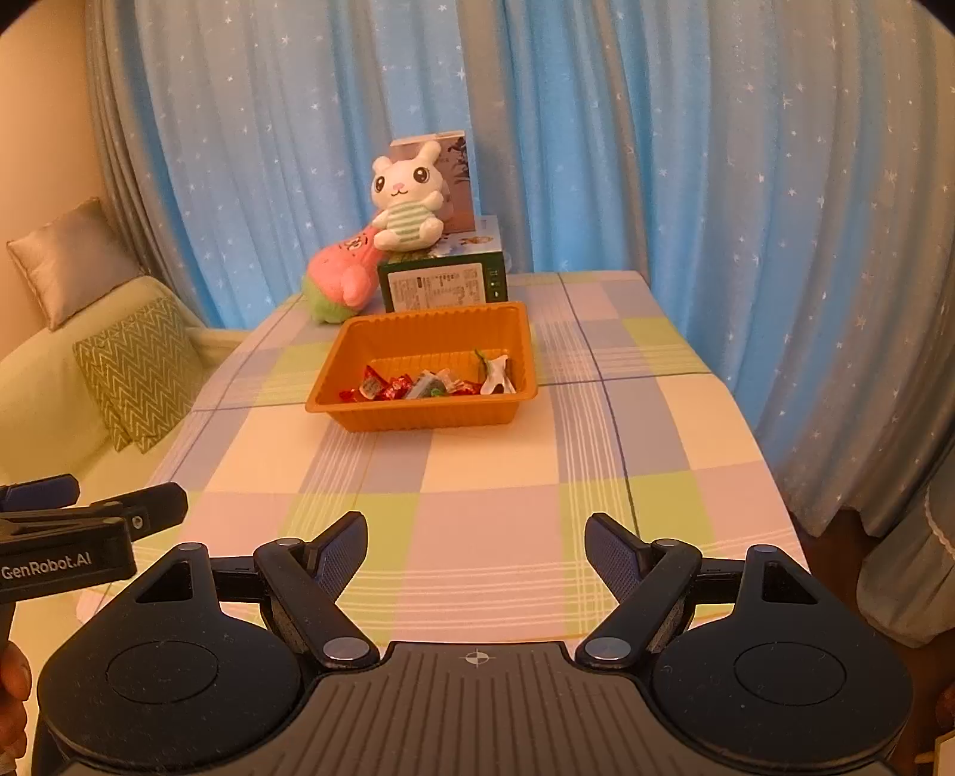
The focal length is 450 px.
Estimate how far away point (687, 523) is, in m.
0.392
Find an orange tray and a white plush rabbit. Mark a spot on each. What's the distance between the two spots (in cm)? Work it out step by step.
Orange tray: pixel (419, 341), depth ~ 66.1 cm
White plush rabbit: pixel (406, 190), depth ~ 64.5 cm
Offset across the image ~ 25.0 cm
Depth offset = 66.1 - 64.5 = 1.6 cm
Total distance = sqrt(offset across the image**2 + depth offset**2) = sqrt(25.0**2 + 1.6**2) = 25.1 cm
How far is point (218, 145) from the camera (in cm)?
100.8
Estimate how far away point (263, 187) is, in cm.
106.4
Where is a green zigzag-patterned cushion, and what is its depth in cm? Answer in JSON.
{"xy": [141, 368], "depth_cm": 108.9}
